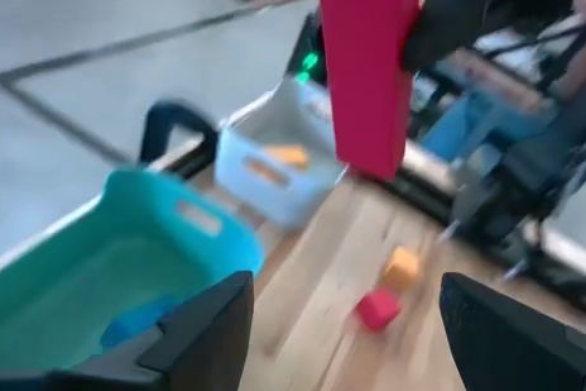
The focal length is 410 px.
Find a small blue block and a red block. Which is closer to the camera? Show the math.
Small blue block: pixel (135, 320), depth ≈ 30.0 cm
Red block: pixel (378, 310), depth ≈ 40.1 cm
Compare the depths: 30.0 < 40.1
Closer to the camera: small blue block
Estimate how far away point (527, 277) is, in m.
0.585
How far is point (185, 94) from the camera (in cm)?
206.4
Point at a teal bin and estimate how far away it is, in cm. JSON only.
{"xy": [155, 244], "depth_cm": 37.5}
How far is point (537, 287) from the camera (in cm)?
57.7
